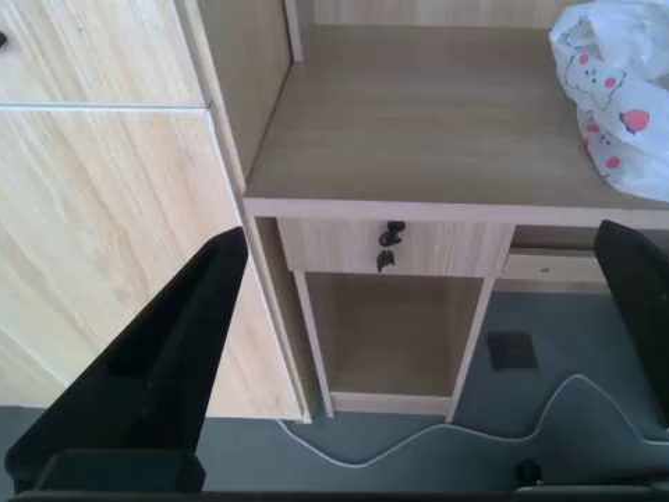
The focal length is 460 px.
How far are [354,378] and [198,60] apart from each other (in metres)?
0.72

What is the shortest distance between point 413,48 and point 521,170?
32.6 centimetres

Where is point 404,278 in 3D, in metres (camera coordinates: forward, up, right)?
(1.110, -0.069, 0.173)

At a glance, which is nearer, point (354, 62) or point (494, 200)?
point (494, 200)

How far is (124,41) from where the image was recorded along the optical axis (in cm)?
40.7

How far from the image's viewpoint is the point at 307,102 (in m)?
0.65

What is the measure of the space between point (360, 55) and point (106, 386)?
0.73 m

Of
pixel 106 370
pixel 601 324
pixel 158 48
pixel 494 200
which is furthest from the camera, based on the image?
pixel 601 324

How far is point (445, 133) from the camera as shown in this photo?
588 mm

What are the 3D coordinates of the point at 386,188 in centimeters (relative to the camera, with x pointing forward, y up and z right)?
(52.3, 7.0, 6.1)

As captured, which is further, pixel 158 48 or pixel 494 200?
pixel 494 200

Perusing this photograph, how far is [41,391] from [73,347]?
22.1 cm

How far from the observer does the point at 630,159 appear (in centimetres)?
48.8

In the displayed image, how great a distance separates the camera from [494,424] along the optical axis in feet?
3.25

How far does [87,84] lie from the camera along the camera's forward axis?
441 mm

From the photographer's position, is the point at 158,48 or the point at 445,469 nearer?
the point at 158,48

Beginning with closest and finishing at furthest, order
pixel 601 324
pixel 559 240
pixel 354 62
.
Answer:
pixel 559 240 → pixel 354 62 → pixel 601 324

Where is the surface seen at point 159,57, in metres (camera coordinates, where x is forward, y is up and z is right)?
(0.414, 0.168, -0.151)

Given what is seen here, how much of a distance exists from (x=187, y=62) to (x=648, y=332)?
417mm

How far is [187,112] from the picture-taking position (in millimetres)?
452

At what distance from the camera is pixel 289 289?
2.368 ft

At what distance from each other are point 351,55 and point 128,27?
1.333 feet

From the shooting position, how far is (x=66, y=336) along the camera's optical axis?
773 millimetres
